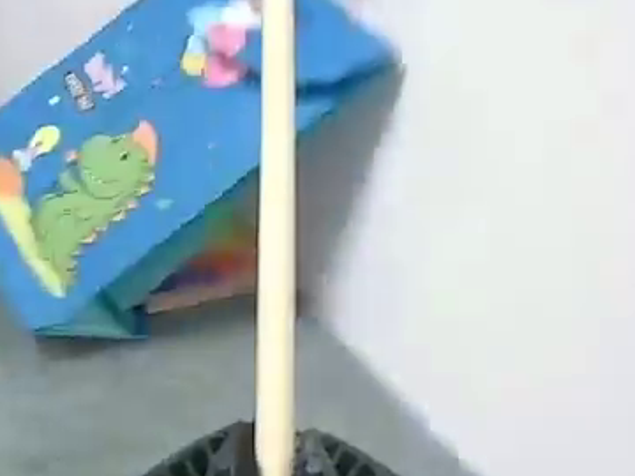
Estimate how far from the lens the point at (353, 154) is. [millimeters]

around 541 mm

whether the point at (286, 468) is farther from the viewer than the point at (59, 196)

no

Let me know the depth of the point at (575, 392). [millimeters]

around 431 mm

